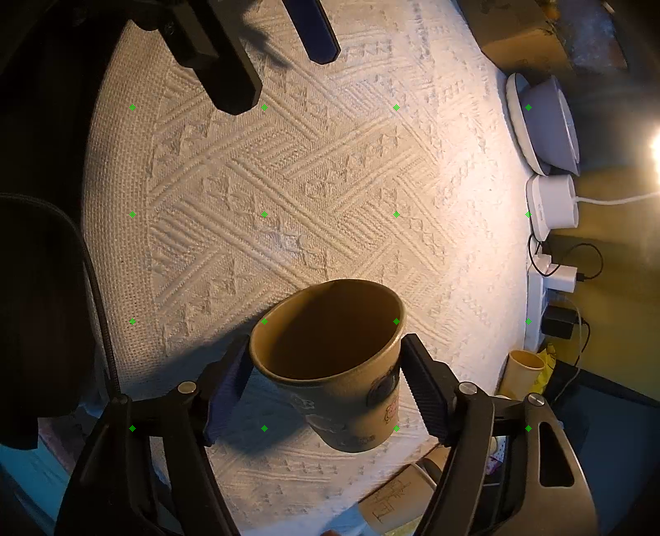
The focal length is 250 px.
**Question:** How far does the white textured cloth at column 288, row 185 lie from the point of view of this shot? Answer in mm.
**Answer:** Roughly 132 mm.

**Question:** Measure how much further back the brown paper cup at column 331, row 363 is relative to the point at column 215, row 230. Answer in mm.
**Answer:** Around 25 mm, I think.

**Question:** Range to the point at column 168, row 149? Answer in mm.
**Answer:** Close to 100 mm.

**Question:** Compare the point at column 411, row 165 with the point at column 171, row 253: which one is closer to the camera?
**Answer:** The point at column 171, row 253 is closer to the camera.

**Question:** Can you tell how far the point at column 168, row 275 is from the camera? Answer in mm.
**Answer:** Somewhere near 110 mm.

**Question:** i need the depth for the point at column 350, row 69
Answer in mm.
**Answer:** 136 mm or so.

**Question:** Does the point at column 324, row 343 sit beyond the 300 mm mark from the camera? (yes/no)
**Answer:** no

